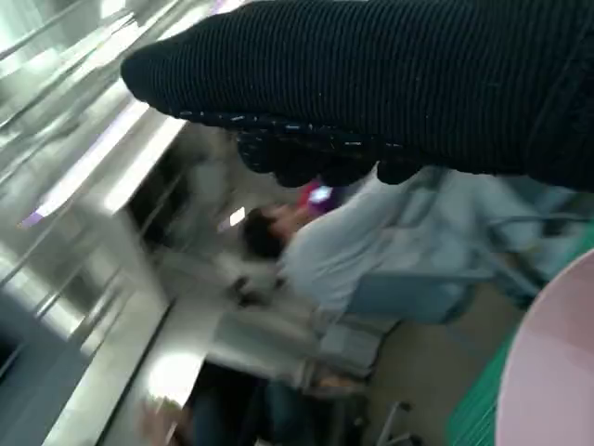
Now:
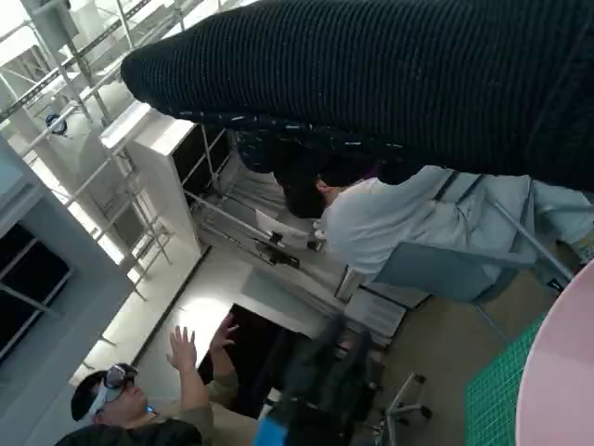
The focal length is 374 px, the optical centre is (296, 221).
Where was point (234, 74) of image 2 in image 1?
on the gripper
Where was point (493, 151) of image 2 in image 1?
on the gripper
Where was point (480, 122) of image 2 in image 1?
on the gripper
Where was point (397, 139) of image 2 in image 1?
on the gripper
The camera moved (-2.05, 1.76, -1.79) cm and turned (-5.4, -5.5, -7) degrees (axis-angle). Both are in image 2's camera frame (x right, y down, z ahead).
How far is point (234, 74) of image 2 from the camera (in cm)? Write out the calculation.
Match in image 1: it moves with the camera, so can't triangulate
Depth by eye ≈ 8.1 cm
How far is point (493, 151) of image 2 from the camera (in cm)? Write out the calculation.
Match in image 1: it moves with the camera, so can't triangulate
Depth by eye ≈ 7.2 cm
